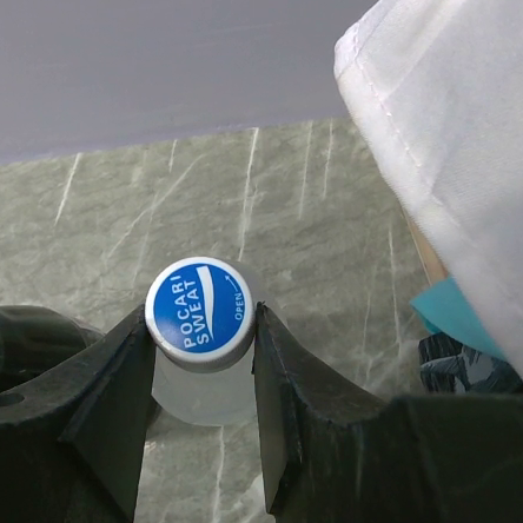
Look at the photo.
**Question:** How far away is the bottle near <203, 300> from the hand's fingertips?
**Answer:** ~1.0 in

